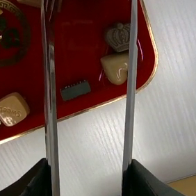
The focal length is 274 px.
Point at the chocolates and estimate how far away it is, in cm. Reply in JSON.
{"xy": [10, 109], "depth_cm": 23.8}
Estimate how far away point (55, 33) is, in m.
0.230
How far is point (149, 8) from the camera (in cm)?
22.7
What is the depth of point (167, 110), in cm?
25.8
